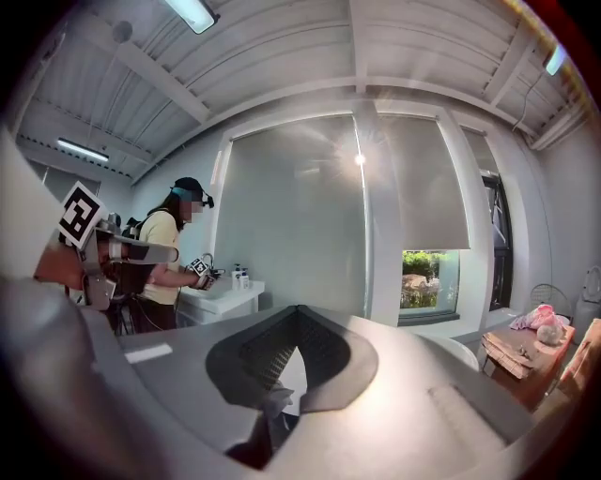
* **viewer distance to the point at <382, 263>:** 0.868 m
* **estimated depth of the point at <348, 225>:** 1.122 m
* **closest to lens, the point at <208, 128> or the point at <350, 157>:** the point at <350, 157>
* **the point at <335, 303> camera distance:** 1.085 m
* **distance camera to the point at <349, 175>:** 1.155 m
